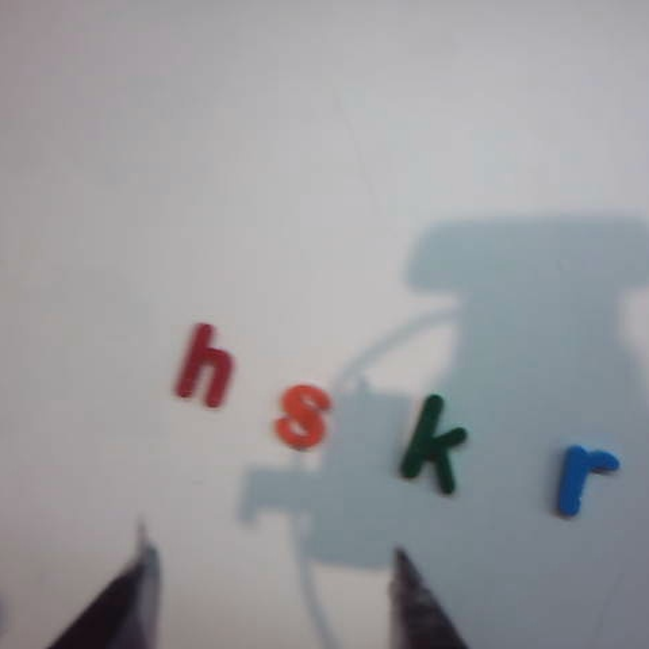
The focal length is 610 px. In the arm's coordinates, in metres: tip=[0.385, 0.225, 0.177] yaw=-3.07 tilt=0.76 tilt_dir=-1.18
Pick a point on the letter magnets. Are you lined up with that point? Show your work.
Letter magnets: at (302, 417)
Going straight down, the gripper lands at: (415, 483)
Gap right in the picture ≈ -0.043 m
Gap up in the picture ≈ 0.023 m
Picture right, in the arm's axes = (cos(yaw), sin(yaw)) = (cos(-3.07), sin(-3.07)) = (-0.997, -0.072)
Picture up, in the arm's axes = (-sin(yaw), cos(yaw)) = (0.072, -0.997)
Move = gap right · picture right + gap up · picture up = -0.043 · (-0.997, -0.072) + 0.023 · (0.072, -0.997) = (0.045, -0.020) m
New position = tip + move = (0.385, 0.225) + (0.045, -0.020) = (0.430, 0.205) m
Distance to move = √(0.045² + (-0.020)²) = 0.049 m
Lined up (within 0.02 m)? 0.049 ≥ 0.02, so no
